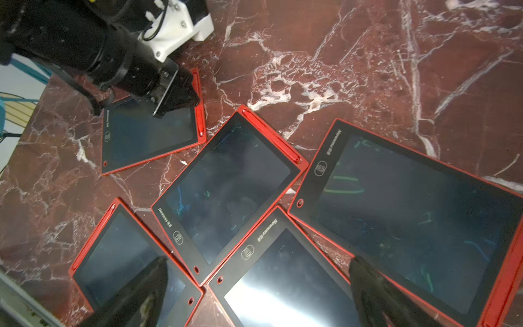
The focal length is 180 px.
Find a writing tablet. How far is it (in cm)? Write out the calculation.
Location: (248, 166)
Endpoints: (174, 247), (277, 133)
Size in pixels = √((277 - 174)² + (247 - 133)²) = 154 px
Actual size ≈ 22.3 cm
Depth = focal length · actual size / size in pixels = 180 · 22.3 / 154 = 26.1 cm
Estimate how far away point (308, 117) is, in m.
0.28
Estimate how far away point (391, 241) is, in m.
0.21
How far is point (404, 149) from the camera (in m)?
0.23
